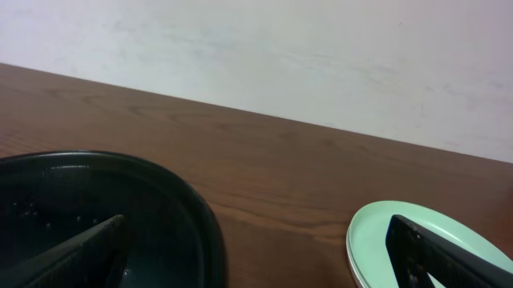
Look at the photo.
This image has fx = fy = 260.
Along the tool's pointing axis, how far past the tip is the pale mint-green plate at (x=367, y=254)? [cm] 14.7 centimetres in the pointing direction.
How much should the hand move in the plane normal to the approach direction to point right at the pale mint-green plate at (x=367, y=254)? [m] It's 0.130 metres right and 0.171 metres down in the gripper's frame.
